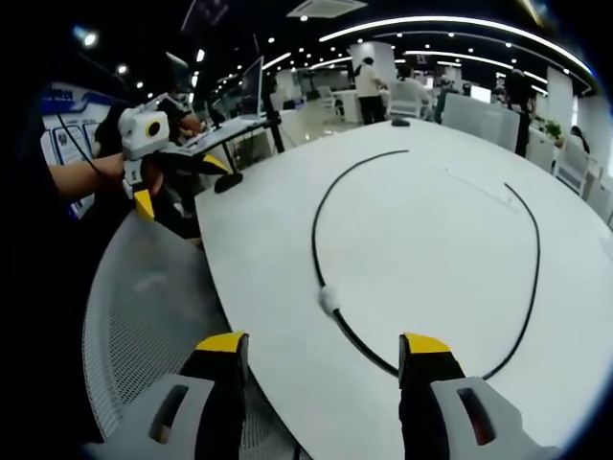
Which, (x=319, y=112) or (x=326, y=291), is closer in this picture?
(x=326, y=291)

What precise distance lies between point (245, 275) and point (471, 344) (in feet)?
1.08

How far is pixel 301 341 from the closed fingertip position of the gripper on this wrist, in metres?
0.11

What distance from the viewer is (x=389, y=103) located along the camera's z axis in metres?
2.38

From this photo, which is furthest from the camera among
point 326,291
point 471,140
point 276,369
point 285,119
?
point 285,119

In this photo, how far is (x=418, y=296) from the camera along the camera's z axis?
0.23 meters

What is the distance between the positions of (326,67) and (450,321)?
6.26m

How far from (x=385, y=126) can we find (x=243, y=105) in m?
0.67

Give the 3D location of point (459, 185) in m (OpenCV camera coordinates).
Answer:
(0.347, -0.128, 0.388)

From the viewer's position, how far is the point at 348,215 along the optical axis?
0.37 m

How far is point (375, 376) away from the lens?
0.17 meters

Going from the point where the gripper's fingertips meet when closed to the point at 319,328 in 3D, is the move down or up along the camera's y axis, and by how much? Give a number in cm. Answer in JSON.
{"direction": "down", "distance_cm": 4.3}

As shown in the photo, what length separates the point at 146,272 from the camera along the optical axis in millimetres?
228

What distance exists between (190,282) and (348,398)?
302 mm

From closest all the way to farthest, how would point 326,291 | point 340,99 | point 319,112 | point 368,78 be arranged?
1. point 326,291
2. point 368,78
3. point 340,99
4. point 319,112

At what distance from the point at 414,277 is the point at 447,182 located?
1.013 ft

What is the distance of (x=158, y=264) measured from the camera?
26.3 cm

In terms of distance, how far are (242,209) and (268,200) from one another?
65 millimetres

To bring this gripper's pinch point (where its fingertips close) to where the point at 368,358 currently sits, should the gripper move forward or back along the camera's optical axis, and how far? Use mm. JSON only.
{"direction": "forward", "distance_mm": 59}

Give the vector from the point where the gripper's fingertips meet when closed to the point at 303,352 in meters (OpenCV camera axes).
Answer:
(-0.018, 0.066, 0.077)

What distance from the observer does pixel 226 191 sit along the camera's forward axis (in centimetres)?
55.2

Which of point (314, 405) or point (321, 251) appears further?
point (321, 251)

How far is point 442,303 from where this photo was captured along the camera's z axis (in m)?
0.21

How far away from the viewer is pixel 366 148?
2.039ft

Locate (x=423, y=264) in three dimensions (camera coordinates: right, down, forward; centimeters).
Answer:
(15.5, 3.6, 25.9)

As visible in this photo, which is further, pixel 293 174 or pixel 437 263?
pixel 293 174

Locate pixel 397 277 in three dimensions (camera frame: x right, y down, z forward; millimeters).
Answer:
(111, 52, 252)
